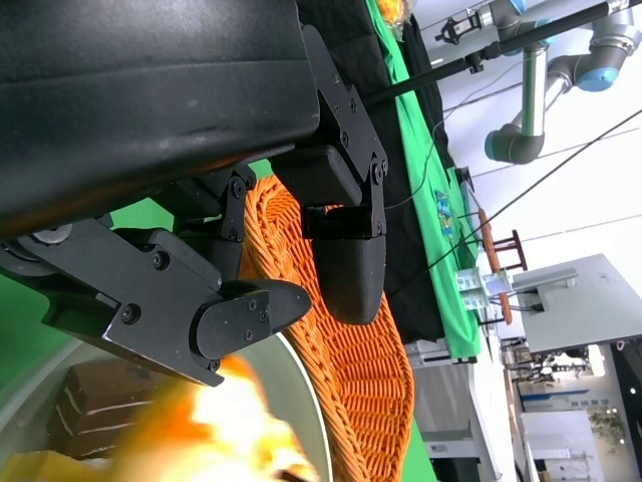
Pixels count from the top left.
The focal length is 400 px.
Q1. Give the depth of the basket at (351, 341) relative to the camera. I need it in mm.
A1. 443 mm

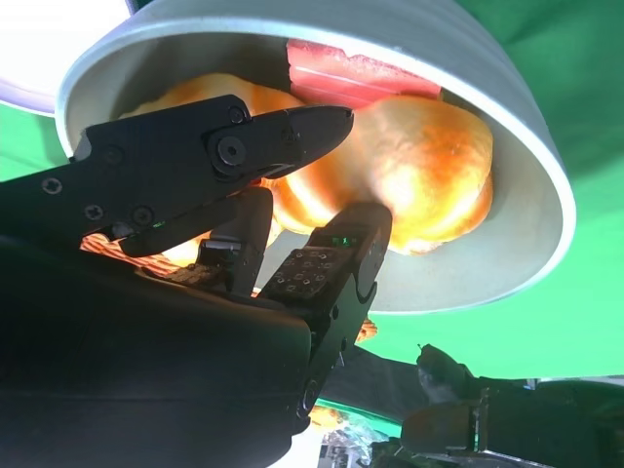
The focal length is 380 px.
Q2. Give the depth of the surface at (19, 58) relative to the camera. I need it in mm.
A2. 221 mm

